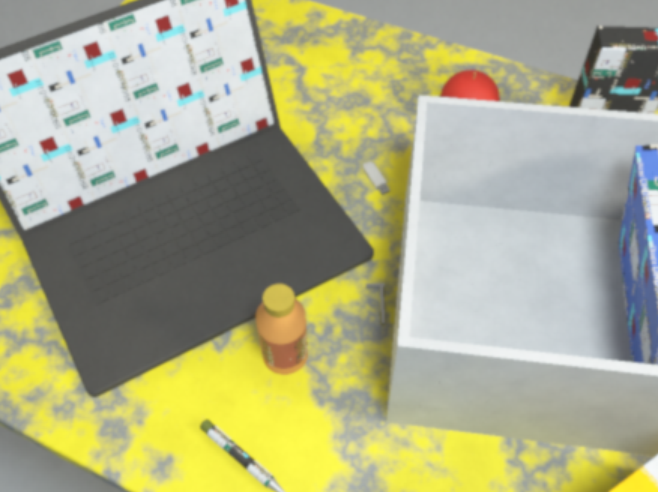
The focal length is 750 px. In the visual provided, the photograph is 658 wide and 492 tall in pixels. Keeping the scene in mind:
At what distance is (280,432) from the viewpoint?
0.76 metres

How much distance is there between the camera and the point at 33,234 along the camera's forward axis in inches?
35.18

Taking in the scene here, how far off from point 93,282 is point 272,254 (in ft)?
0.68

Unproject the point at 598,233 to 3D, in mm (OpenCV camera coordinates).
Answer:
(321, -15, 902)

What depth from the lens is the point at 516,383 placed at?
2.163 feet

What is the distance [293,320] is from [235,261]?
0.17 meters

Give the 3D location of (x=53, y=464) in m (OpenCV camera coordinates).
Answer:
(-0.545, 0.432, 1.468)

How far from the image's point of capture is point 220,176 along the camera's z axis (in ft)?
3.10

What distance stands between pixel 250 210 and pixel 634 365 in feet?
1.55

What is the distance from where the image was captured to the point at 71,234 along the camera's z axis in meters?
0.89

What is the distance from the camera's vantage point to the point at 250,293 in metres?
0.84

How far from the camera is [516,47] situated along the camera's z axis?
7.093 ft

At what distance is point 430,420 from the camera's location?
751 millimetres

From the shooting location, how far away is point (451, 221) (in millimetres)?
913

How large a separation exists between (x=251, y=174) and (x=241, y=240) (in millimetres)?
102

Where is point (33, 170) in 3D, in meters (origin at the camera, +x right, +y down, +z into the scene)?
(-0.341, -0.087, 0.855)
